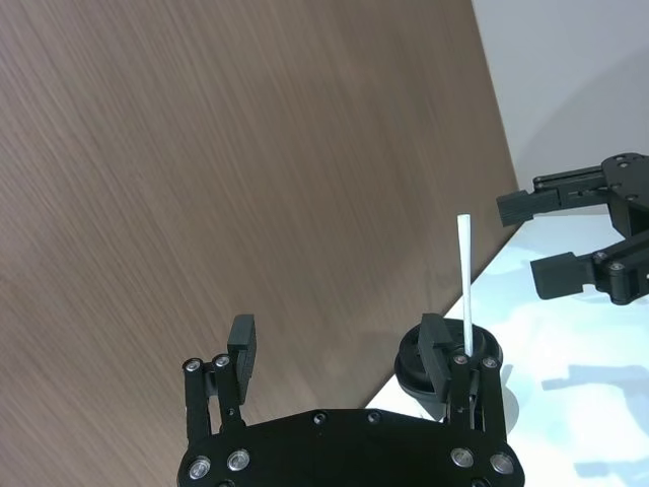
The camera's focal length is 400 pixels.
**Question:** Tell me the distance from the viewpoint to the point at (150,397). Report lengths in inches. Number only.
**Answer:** 12.3

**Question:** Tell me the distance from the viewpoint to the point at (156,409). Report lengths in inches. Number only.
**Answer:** 12.4

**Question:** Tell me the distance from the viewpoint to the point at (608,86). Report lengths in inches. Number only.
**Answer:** 21.7

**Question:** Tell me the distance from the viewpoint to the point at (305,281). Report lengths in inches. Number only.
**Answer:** 16.1

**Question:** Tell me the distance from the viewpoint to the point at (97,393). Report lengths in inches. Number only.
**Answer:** 11.4

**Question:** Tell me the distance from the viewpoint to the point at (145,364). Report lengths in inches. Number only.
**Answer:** 12.2

